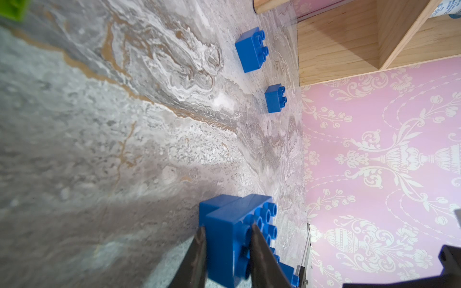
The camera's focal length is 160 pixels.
Operator: how much distance between gripper fingers and the large blue lego brick at 232,224
Answer in m.
Robot: 0.017m
